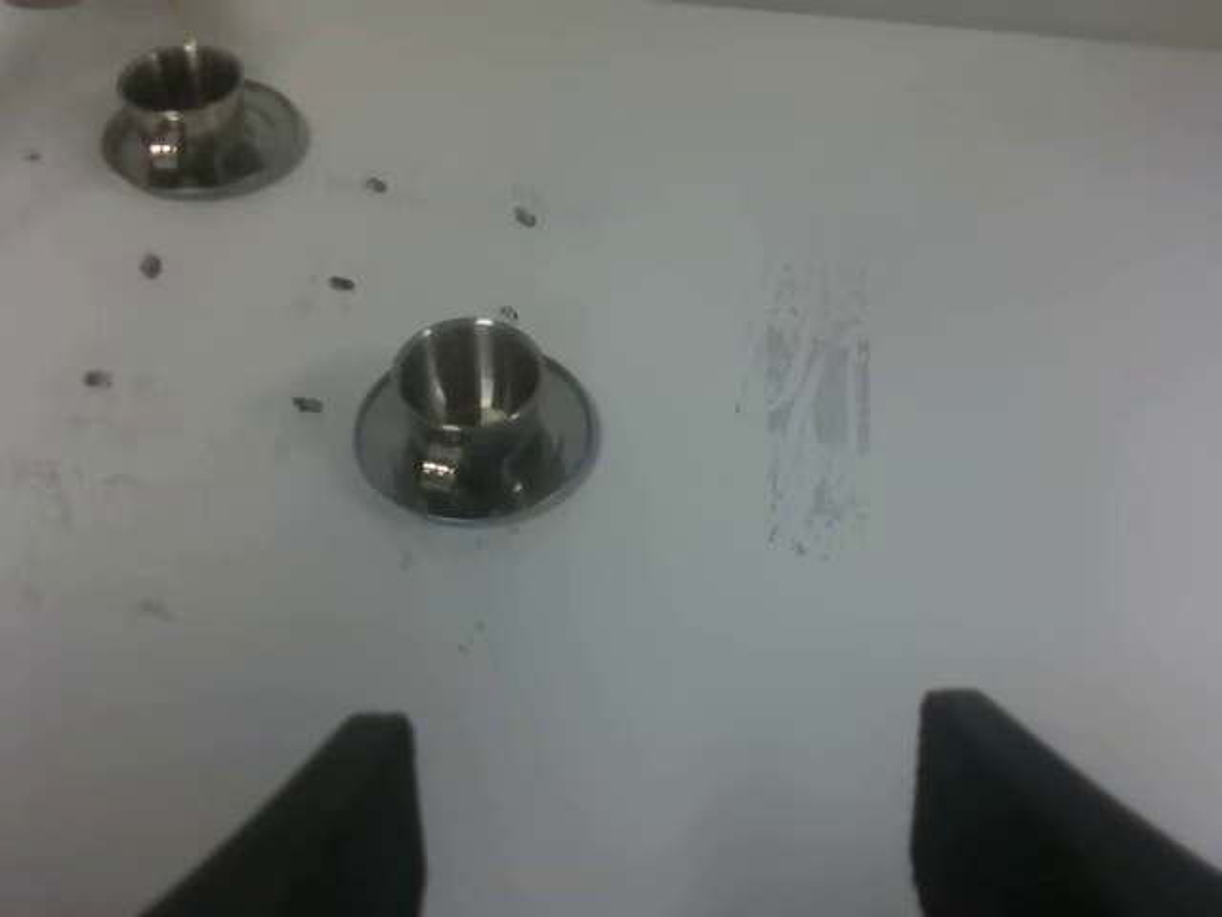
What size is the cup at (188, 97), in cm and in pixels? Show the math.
True span ≈ 6.2 cm
Opposite edges: (167, 48), (214, 159)
Span in the image = √((214 − 167)² + (159 − 48)²) = 121 px
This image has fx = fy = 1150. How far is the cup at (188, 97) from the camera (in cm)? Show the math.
Depth = focal length × true span ÷ span in the image = 1150 × 6.2 ÷ 121 = 58.9 cm
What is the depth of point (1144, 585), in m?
0.44
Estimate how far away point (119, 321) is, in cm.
50.5
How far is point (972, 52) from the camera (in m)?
0.67
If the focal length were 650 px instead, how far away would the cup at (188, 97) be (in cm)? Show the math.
Depth = focal length × true span ÷ span in the image = 650 × 6.2 ÷ 121 = 33.3 cm
